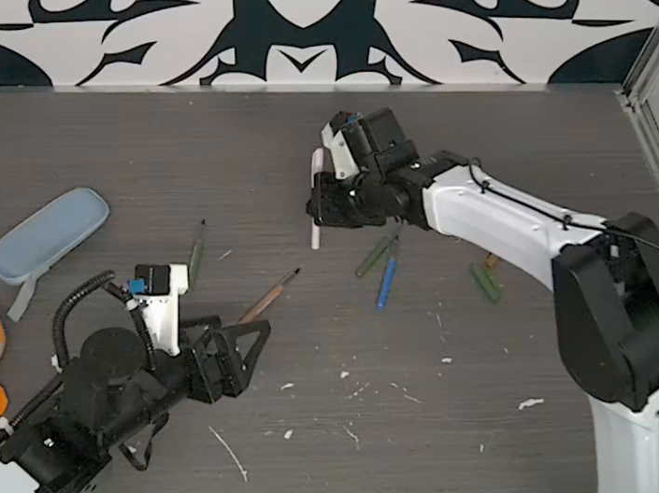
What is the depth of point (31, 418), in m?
0.646
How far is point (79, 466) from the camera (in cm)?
60.6
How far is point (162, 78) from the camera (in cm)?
127.3
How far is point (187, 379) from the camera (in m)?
0.708
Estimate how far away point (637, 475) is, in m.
0.598
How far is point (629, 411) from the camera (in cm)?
55.8
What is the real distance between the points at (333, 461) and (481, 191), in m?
0.398
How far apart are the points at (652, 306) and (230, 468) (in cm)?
51.3
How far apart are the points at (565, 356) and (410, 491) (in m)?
0.337
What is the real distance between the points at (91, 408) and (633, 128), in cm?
104.9
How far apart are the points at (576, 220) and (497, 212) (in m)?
0.069
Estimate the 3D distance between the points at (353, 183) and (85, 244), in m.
0.412
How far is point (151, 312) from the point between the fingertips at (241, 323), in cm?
11.9
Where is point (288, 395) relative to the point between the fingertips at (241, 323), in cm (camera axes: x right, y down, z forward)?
5.5, 11.3, 10.0
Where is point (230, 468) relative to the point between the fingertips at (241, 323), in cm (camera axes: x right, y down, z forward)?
-1.5, 18.2, 4.6
